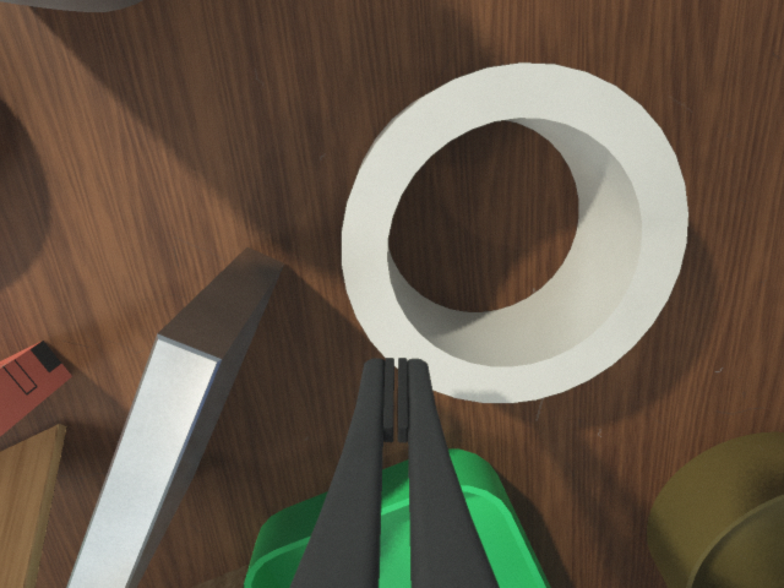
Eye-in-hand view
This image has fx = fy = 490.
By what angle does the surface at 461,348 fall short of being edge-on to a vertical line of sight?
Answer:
Approx. 0°.
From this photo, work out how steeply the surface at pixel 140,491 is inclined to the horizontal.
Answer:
Approx. 0°.
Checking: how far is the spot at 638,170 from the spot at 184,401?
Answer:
Approx. 5.4 in.
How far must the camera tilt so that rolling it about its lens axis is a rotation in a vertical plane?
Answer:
Approx. 70°.
